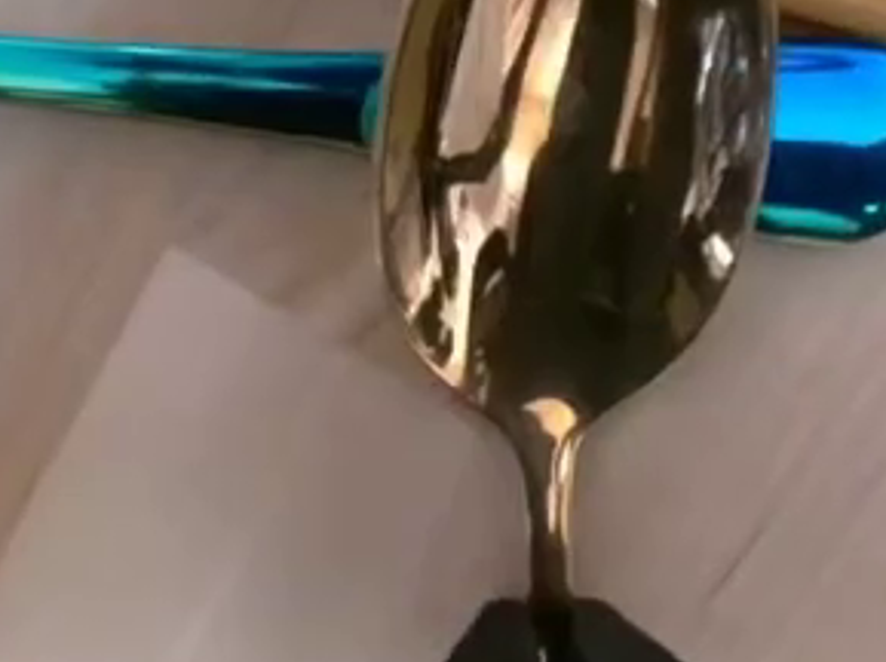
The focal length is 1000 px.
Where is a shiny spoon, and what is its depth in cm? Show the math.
Position in the image: (577, 99)
Edge pixels: (384, 263), (719, 302)
Apparent span = sqrt((719 - 384)**2 + (302 - 263)**2) = 337 px
Physical span ~ 2.6 cm
Distance = focal length * physical span / apparent span = 1000 * 2.6 / 337 = 7.7 cm
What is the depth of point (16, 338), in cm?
7.6
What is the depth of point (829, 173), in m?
0.075
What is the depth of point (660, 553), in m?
0.086
